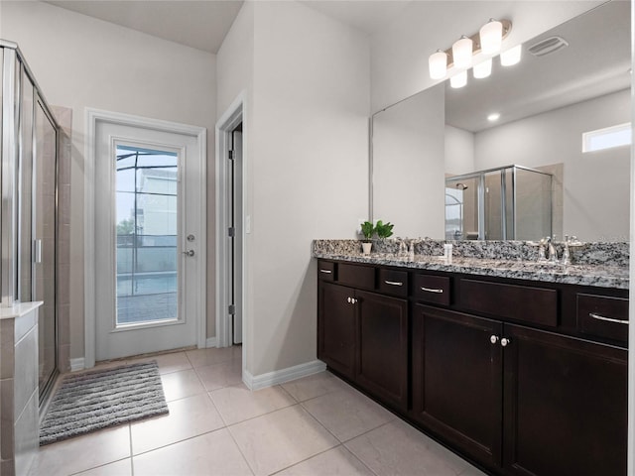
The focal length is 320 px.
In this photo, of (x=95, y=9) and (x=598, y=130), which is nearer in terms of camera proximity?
(x=598, y=130)

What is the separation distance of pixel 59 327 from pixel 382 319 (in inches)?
93.0

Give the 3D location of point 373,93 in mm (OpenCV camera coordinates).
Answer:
(474, -1222, 2695)

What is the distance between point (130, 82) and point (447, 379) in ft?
10.3

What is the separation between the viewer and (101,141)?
259 centimetres

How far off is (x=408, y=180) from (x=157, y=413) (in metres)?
2.27

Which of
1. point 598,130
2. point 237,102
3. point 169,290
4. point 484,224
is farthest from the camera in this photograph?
point 169,290

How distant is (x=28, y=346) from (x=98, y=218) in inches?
54.7

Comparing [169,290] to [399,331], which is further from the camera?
[169,290]

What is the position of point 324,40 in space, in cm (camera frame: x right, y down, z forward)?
(6, -153, 246)

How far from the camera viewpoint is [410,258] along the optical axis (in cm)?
201

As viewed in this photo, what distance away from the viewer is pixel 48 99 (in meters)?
2.37

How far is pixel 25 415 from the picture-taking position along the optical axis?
1.37 m

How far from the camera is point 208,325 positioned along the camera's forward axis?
2969 millimetres

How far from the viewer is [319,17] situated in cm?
243

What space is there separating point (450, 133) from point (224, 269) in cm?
216

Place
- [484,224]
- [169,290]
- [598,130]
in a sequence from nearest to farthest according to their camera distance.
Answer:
1. [598,130]
2. [484,224]
3. [169,290]

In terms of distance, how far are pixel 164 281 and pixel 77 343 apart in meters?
0.75

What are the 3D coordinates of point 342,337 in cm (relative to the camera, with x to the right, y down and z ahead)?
(17, 68, 217)

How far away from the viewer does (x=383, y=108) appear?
260 cm

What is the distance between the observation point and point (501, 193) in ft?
6.02

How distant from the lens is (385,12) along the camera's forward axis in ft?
8.00

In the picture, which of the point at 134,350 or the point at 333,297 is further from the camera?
the point at 134,350
